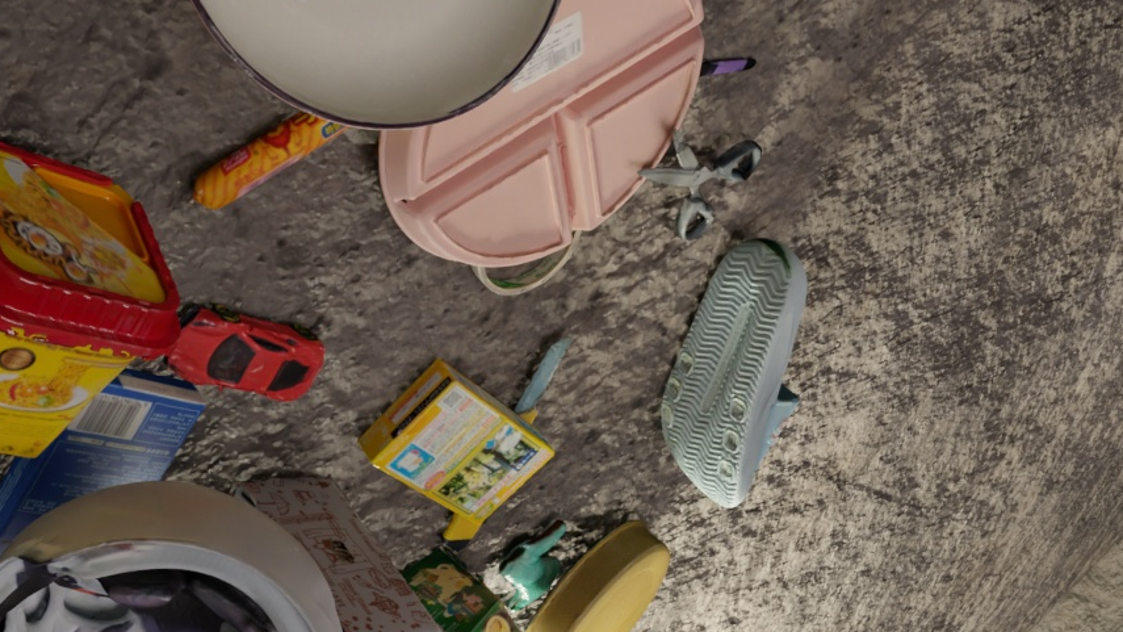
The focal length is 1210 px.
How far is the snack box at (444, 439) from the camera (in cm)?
89.9
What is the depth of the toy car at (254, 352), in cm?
73.5
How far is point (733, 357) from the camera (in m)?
0.973
